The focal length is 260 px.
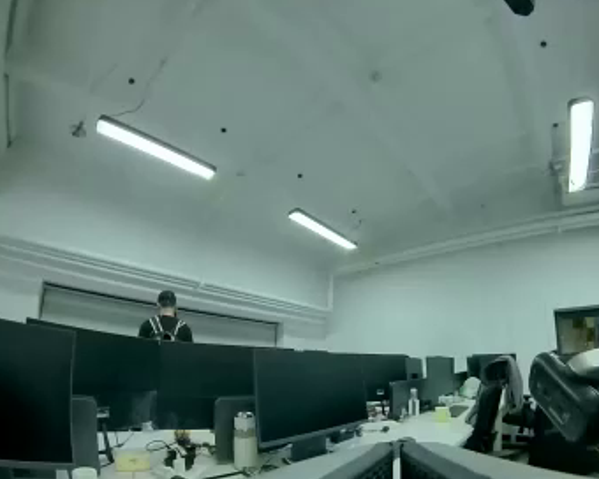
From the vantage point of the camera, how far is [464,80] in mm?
2159

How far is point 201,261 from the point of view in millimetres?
3863

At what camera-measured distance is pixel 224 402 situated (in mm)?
905

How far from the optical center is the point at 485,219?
3.434m

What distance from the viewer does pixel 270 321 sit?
15.129 feet

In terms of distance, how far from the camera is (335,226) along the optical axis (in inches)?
181.84

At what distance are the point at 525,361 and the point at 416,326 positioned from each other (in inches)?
67.99

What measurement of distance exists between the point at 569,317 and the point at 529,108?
270.5 centimetres

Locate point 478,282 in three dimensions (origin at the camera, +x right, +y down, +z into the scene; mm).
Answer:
(2532, 518, 3217)

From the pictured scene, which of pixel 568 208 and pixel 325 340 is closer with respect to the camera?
pixel 568 208

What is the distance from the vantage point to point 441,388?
169.9 centimetres

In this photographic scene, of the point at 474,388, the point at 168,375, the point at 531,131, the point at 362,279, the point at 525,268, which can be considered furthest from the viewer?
the point at 362,279

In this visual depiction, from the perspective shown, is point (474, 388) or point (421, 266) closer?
point (474, 388)

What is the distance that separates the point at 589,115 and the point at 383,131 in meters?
1.900

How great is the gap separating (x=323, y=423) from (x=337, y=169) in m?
3.163

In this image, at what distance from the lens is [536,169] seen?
8.735 ft

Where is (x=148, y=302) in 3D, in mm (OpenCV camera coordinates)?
(-2068, 731, 3584)

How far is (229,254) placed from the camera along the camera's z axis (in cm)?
418.0

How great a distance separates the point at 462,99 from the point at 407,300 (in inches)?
115.91

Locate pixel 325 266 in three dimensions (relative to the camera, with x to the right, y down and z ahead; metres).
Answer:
(0.492, 0.531, 5.354)

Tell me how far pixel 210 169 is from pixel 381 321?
10.796 ft

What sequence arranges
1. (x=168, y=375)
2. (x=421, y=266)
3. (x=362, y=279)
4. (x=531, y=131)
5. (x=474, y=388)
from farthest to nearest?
(x=362, y=279) > (x=421, y=266) > (x=531, y=131) > (x=474, y=388) > (x=168, y=375)

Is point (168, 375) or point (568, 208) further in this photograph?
point (568, 208)
